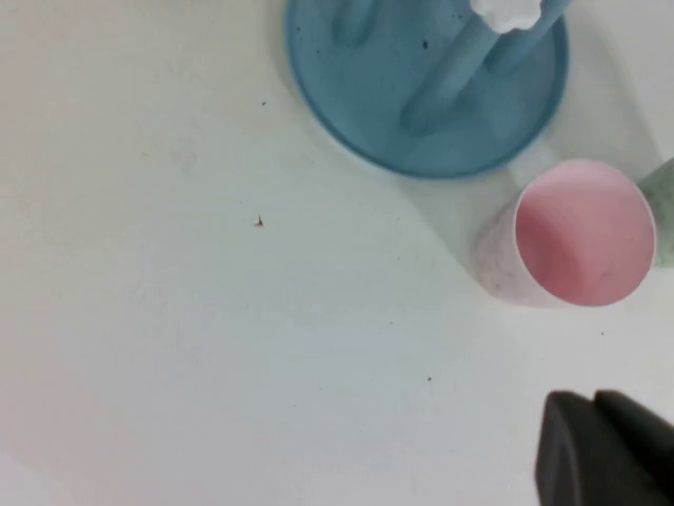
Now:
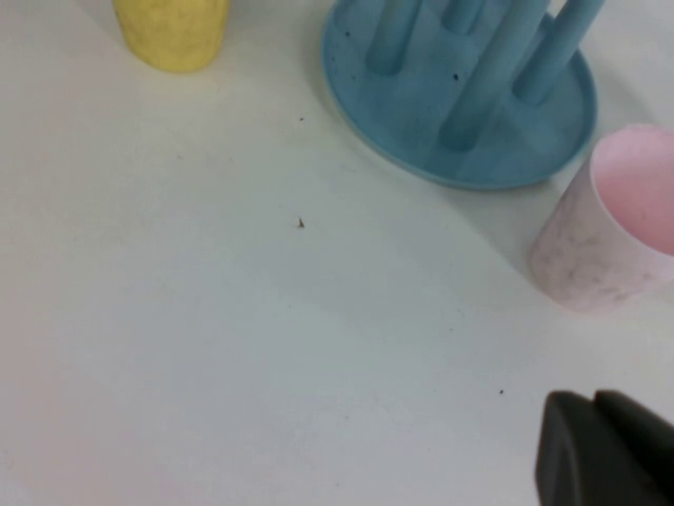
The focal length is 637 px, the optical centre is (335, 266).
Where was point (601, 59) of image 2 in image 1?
[589, 11]
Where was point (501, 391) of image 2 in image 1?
[429, 379]
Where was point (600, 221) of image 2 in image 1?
[516, 265]
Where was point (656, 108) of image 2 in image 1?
[636, 71]
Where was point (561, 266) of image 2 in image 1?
[491, 275]
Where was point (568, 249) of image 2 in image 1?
[494, 268]
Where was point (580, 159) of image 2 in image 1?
[539, 144]
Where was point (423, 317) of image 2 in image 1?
[365, 310]
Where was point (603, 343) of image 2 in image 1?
[527, 331]
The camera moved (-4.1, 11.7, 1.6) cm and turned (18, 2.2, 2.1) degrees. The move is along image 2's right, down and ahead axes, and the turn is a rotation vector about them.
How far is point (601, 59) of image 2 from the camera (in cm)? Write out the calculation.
Match in image 1: (589, 11)
Lens distortion: small
With the camera's turn undone = (589, 11) rotated by (-18, -2.2, -2.1) degrees = (539, 218)
Shift in y = 218 - 59 = 159 px
Pixels from centre = 218 - 266 = -48 px
Depth = (focal length * move down - pixels from centre * move ahead) / shift = (637 * 11.7 - (-48) * 1.6) / 159 = (7452.9 - (-76.8)) / 159 = 7529.7 / 159 = 47.4 cm
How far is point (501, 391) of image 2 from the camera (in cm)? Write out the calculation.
Match in image 1: (429, 379)
Lens distortion: small
With the camera's turn undone = (429, 379) rotated by (-18, -2.2, -2.1) degrees = (422, 601)
Shift in y = 601 - 391 = 210 px
Pixels from centre = 601 - 266 = 335 px
Depth = (focal length * move down - pixels from centre * move ahead) / shift = (637 * 11.7 - 335 * 1.6) / 210 = (7452.9 - 536) / 210 = 6916.9 / 210 = 32.9 cm
